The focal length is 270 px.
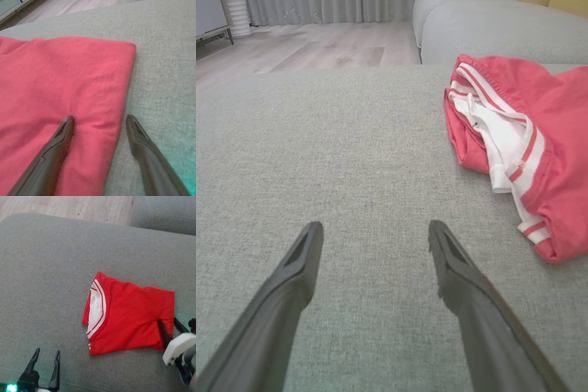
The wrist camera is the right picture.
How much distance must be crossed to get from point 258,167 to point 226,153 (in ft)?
0.149

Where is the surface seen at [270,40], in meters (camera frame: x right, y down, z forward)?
(-1.155, -1.488, 2.510)

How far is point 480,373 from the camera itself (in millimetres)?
66

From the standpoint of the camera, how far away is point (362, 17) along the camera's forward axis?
3.206 meters

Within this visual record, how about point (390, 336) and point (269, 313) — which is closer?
point (269, 313)

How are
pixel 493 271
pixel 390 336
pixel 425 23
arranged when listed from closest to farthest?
pixel 390 336 → pixel 493 271 → pixel 425 23

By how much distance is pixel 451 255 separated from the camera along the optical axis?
0.295 ft

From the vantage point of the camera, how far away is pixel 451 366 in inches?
4.66

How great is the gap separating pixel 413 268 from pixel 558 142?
0.131 metres

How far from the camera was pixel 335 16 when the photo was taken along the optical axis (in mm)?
3211

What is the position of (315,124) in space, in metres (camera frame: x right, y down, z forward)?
(-0.074, -0.069, 0.257)

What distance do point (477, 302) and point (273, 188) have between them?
0.165 meters

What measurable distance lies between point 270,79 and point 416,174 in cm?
32.0

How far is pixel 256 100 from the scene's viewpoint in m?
0.319

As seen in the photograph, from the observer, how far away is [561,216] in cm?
15.0

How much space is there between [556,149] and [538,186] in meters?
0.040

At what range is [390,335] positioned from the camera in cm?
12.6

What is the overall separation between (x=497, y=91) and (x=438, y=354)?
8.00 inches

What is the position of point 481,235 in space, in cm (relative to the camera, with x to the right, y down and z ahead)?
(5.3, 2.3, 16.2)

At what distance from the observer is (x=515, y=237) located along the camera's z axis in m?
0.160

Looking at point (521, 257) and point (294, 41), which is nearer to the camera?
point (521, 257)

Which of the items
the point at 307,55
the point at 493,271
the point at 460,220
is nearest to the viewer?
the point at 493,271
